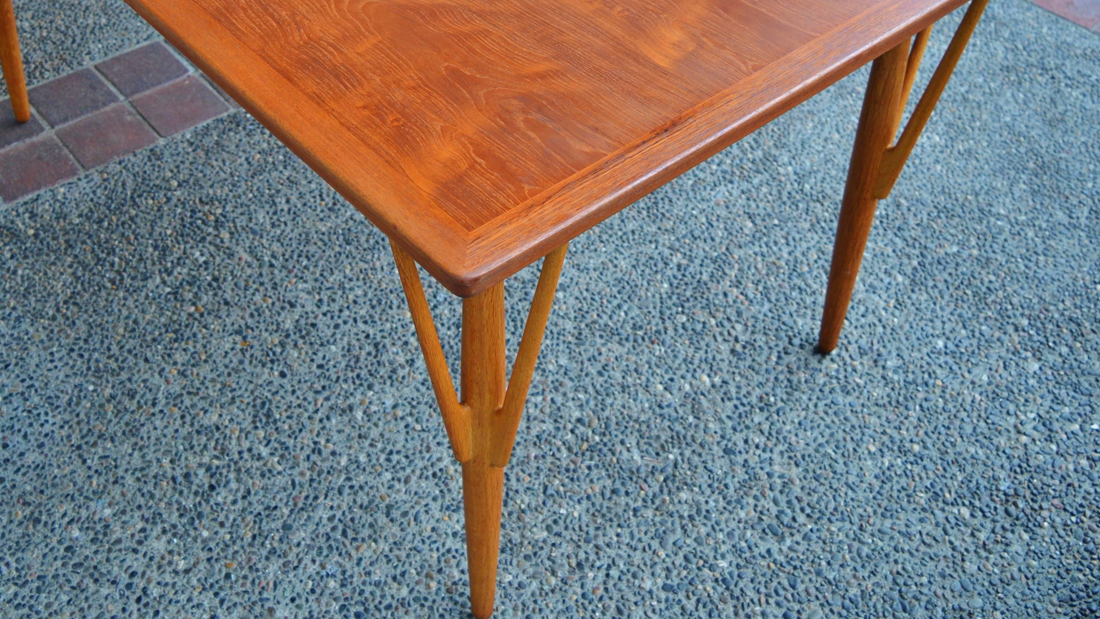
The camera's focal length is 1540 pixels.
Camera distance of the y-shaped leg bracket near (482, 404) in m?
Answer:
About 2.21 m from the camera.
